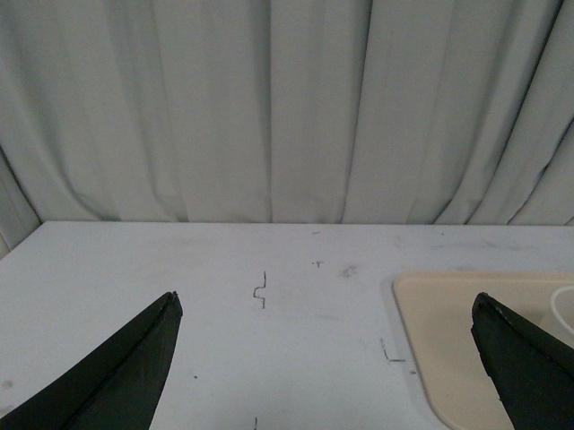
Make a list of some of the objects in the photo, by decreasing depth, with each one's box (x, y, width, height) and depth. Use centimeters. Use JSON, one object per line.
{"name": "gray curtain", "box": [0, 0, 574, 248], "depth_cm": 49.1}
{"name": "white cup", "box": [539, 286, 35, 62], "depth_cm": 32.9}

